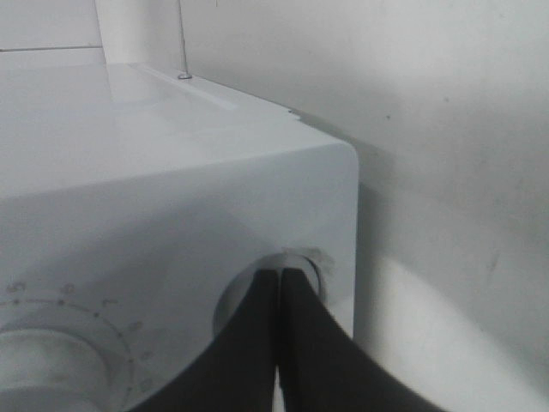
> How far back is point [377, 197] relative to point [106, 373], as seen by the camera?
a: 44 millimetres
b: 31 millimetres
a
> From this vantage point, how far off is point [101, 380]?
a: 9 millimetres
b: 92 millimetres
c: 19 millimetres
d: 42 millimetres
b
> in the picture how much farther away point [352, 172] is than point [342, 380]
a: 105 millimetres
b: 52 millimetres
b
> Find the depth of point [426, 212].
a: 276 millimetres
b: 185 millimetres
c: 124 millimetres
c
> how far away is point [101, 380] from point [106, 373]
9 millimetres
